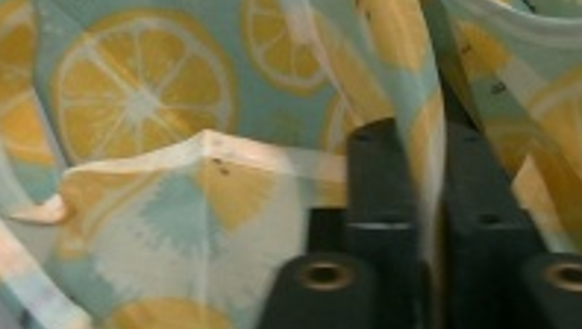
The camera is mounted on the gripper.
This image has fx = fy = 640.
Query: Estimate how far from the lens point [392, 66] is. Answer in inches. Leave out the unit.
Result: 4.0
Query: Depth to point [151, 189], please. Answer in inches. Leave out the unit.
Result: 6.9
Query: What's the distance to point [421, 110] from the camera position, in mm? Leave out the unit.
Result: 98
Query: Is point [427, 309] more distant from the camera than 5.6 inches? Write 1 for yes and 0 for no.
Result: 0
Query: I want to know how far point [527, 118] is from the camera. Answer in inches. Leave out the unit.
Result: 6.5
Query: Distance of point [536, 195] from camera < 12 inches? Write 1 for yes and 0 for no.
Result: 1
